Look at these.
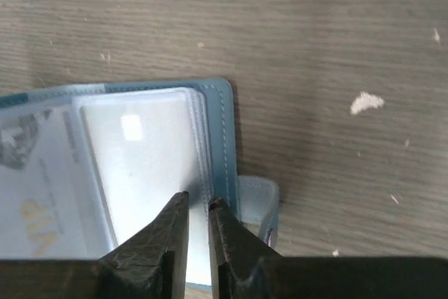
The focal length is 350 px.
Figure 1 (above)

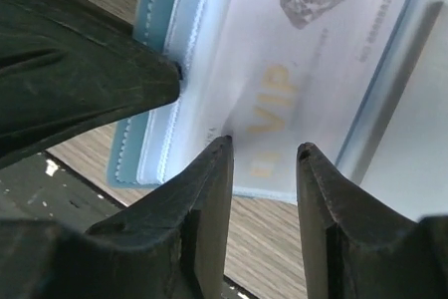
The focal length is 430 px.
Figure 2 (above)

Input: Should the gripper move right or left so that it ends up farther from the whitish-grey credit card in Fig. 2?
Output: left
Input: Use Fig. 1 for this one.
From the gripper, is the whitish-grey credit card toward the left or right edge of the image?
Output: left
